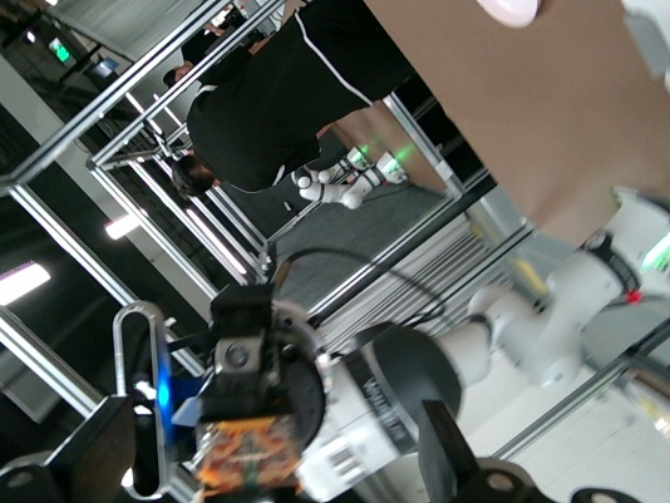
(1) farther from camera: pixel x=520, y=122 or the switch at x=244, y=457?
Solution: pixel x=520, y=122
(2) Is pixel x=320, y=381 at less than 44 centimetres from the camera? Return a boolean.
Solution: true
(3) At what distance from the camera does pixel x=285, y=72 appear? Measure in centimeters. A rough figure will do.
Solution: 182
